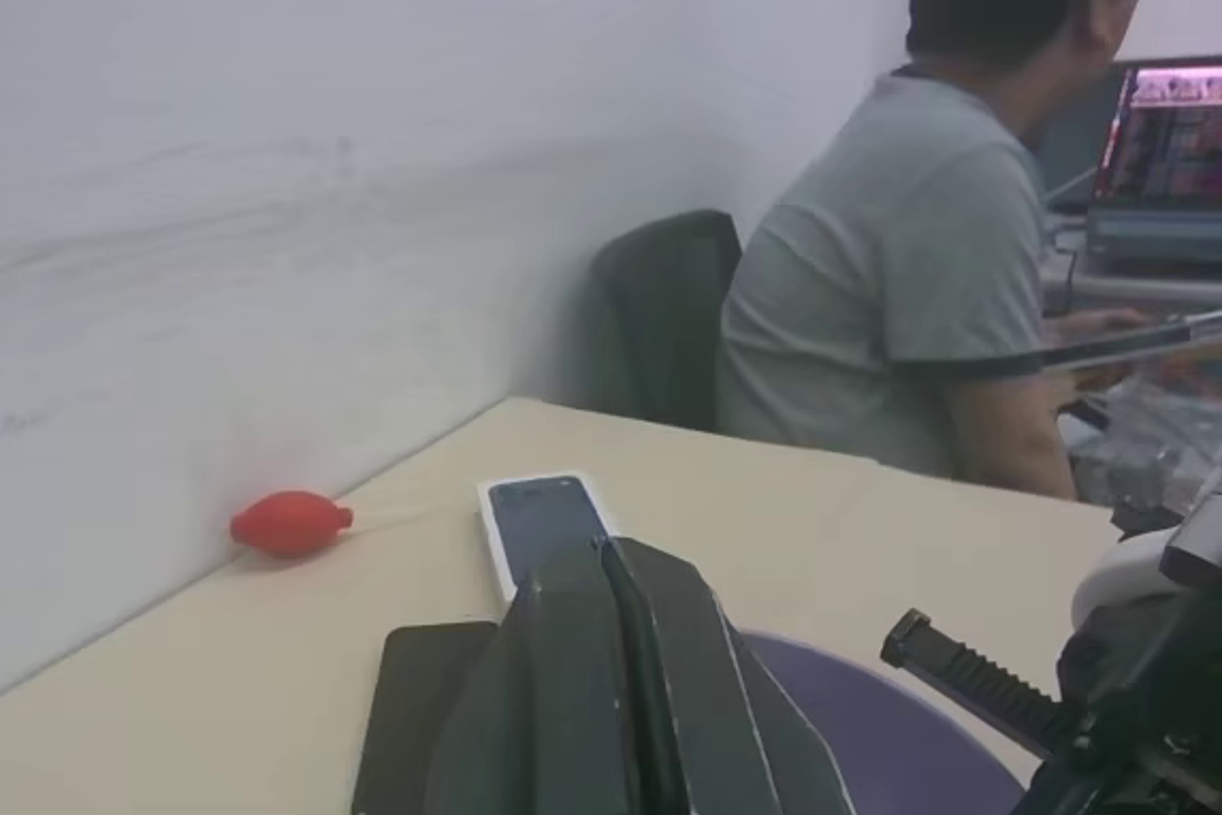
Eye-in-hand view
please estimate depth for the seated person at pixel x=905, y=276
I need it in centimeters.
82.1 centimeters.
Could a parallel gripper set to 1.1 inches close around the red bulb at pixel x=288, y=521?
No.
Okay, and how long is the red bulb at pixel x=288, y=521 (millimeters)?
85 millimeters.
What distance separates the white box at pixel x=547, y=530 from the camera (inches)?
24.1 inches.
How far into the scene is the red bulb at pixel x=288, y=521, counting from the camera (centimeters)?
60.4 centimeters.
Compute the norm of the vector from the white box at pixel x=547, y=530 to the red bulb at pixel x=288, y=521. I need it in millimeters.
185 millimeters.
